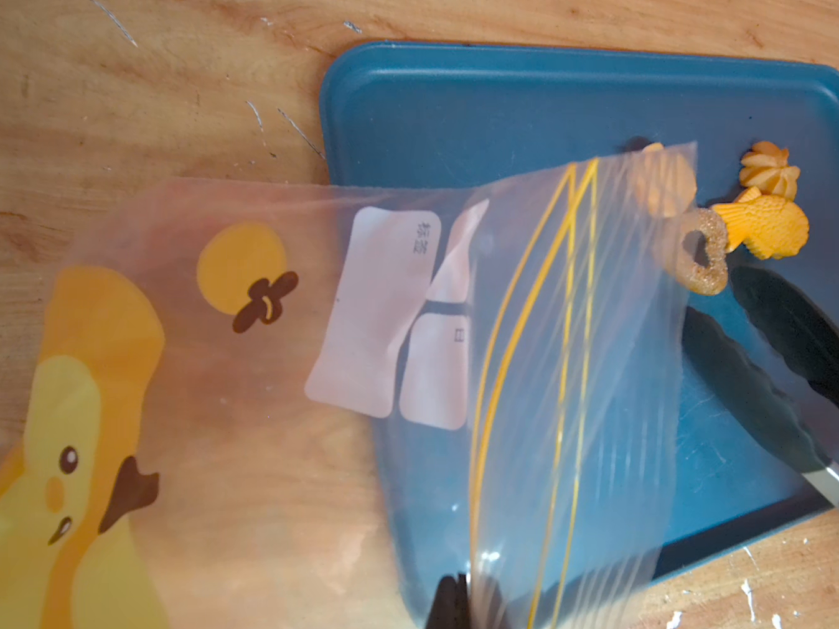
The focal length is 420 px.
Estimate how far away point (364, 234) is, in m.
0.193
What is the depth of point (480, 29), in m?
0.236
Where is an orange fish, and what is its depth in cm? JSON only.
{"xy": [765, 228], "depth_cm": 25.3}
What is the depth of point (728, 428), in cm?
24.5
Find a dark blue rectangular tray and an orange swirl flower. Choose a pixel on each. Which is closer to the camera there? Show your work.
Dark blue rectangular tray: at (483, 98), depth ≈ 22.6 cm
Orange swirl flower: at (768, 169), depth ≈ 26.5 cm
Depths: 22.6 < 26.5
Answer: dark blue rectangular tray
